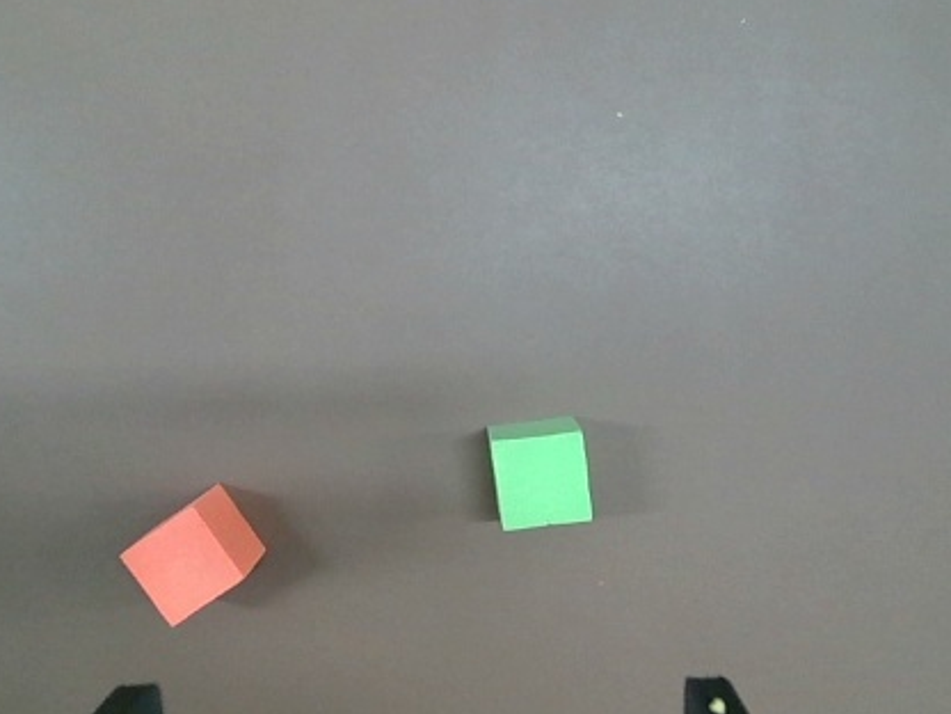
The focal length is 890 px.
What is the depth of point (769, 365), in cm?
61.2
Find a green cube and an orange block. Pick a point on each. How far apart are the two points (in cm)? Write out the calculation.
Green cube: pixel (538, 458), depth ≈ 56.2 cm
Orange block: pixel (202, 550), depth ≈ 57.8 cm
Difference across the image ≈ 22.7 cm
Depth difference = 57.8 − 56.2 = 1.6 cm
Straight-line distance = √(difference across the image² + depth difference²) = √(22.7² + 1.6²) = 22.8 cm
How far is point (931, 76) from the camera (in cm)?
58.7
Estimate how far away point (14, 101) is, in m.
0.596
